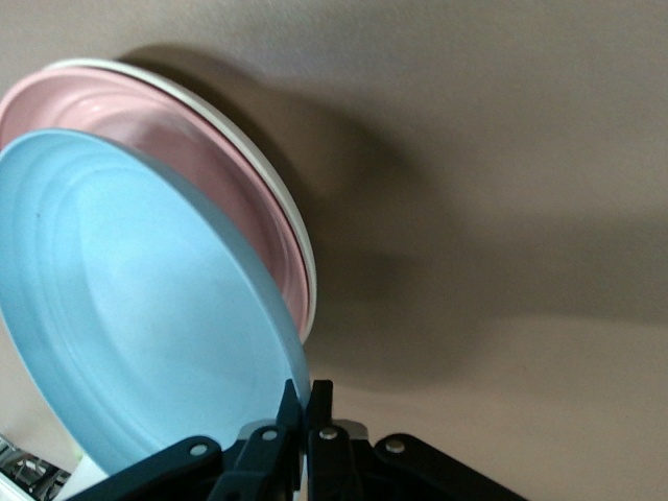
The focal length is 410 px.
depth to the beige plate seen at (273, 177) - 7 inches.
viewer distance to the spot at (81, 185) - 7 inches.
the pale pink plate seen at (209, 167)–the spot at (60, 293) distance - 4 inches.
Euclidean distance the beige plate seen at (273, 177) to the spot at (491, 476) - 10 inches.
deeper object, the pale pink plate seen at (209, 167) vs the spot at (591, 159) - The pale pink plate seen at (209, 167).
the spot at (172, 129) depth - 7 inches.
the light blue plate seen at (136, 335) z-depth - 8 inches.
